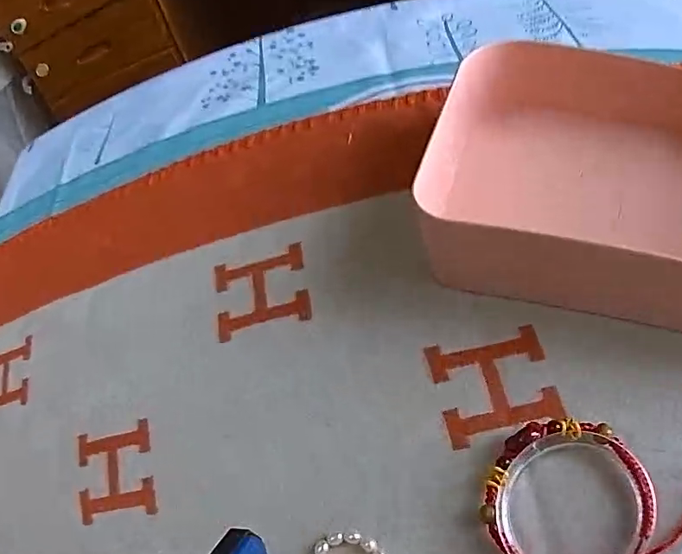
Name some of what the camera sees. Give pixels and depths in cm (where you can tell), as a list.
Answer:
- orange-and-beige H-pattern blanket (317, 401): 22.0 cm
- empty pink drawer box (633, 198): 23.4 cm
- red cord bracelet (572, 518)

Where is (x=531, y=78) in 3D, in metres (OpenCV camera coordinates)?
(0.094, -0.111, 0.259)

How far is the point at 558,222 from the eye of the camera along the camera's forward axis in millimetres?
236

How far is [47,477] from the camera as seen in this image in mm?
238

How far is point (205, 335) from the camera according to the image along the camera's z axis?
254 mm

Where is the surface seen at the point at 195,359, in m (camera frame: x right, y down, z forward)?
(-0.071, 0.037, 0.248)

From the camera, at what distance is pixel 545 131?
26.7cm

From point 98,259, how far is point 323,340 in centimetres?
16.6

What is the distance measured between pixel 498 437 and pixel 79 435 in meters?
0.207

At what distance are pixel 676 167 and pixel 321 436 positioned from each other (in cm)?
22.5

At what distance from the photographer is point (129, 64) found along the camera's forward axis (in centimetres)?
101.8

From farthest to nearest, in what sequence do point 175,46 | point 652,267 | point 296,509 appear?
point 175,46 > point 296,509 > point 652,267

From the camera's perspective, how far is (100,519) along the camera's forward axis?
218mm

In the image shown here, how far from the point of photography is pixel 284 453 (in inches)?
8.33

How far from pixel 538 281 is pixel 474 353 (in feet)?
0.132

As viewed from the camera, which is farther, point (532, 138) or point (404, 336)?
point (532, 138)

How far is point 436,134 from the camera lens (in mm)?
227

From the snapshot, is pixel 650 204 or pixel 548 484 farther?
pixel 650 204
